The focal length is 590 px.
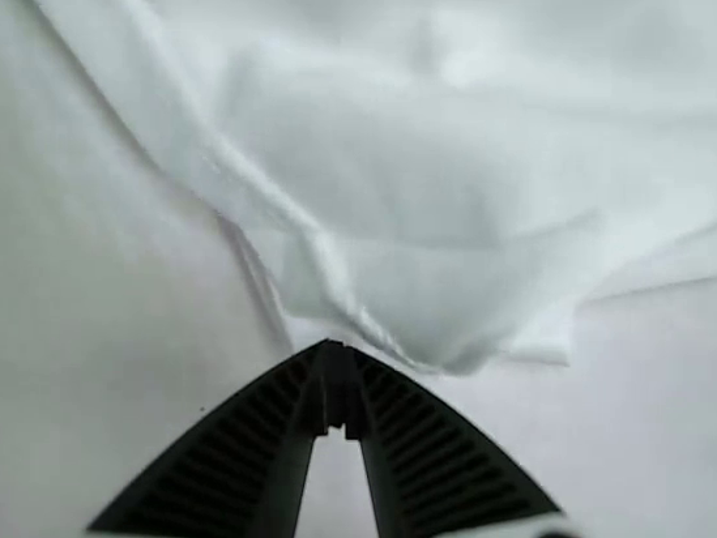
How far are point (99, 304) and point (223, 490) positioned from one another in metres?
0.077

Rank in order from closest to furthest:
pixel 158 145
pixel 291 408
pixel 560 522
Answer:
pixel 560 522 → pixel 291 408 → pixel 158 145

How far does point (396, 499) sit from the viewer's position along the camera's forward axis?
0.290 feet

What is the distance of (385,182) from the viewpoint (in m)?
0.132

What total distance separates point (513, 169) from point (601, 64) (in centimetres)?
2.7

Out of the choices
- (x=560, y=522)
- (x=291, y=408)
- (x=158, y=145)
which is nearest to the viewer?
(x=560, y=522)

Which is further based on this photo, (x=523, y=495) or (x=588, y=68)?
(x=588, y=68)

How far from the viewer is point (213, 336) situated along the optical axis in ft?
0.484

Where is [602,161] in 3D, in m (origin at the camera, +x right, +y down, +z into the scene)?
(0.052, -0.023, 0.126)

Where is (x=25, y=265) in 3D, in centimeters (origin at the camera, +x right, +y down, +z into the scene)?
(-8.1, -0.1, 14.6)

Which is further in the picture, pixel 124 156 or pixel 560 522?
pixel 124 156

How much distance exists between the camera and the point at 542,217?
0.427 ft

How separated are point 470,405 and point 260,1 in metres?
0.105

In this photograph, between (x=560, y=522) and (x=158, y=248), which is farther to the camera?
(x=158, y=248)

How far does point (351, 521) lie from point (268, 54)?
0.122 metres

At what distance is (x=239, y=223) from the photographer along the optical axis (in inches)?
5.43

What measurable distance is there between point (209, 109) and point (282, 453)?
0.249 ft

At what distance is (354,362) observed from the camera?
0.408 ft

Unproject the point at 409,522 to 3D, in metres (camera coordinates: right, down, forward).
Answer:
(0.007, 0.036, 0.083)

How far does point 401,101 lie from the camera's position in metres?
0.127

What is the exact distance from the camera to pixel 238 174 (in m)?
0.135

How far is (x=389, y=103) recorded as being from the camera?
12.7 cm

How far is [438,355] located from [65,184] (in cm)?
9.5
